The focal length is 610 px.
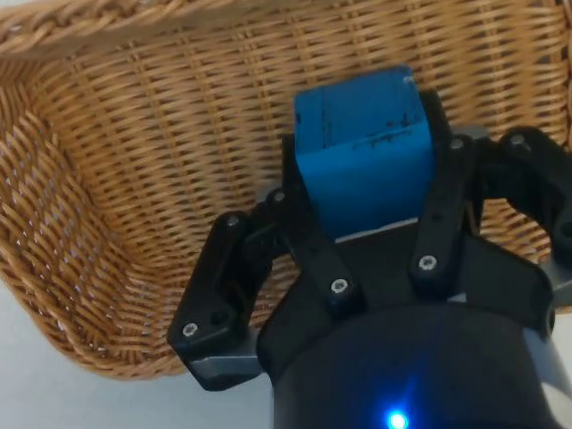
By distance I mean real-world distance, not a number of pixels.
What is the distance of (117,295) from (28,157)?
0.088 meters

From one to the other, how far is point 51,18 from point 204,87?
8.1 cm

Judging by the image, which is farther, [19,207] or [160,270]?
[160,270]

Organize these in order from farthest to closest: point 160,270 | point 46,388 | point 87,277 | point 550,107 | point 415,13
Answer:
point 46,388 → point 160,270 → point 87,277 → point 550,107 → point 415,13

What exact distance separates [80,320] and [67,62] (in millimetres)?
126

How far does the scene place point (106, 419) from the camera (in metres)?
0.459

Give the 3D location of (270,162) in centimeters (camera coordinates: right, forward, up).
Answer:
(-0.8, 30.4, 2.6)

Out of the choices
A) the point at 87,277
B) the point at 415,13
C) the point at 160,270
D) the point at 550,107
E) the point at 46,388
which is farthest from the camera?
the point at 46,388

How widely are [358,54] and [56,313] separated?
0.614 ft

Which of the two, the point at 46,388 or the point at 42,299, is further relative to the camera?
the point at 46,388

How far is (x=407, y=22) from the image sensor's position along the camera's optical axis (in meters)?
0.264

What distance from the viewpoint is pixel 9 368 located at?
1.397 ft

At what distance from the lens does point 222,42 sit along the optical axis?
0.887ft

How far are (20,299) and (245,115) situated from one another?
0.136 meters

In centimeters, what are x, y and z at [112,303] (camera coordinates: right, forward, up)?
(-9.3, 32.8, -4.8)

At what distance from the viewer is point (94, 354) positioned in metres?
0.315

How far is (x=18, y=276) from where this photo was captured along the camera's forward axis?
28.3 cm

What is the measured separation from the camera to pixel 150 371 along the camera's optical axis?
1.047ft

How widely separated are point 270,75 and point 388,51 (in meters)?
0.053

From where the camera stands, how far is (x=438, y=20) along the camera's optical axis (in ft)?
0.858

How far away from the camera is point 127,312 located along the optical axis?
33.2 centimetres

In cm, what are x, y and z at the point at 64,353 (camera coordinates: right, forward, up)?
(-11.1, 31.1, -7.0)
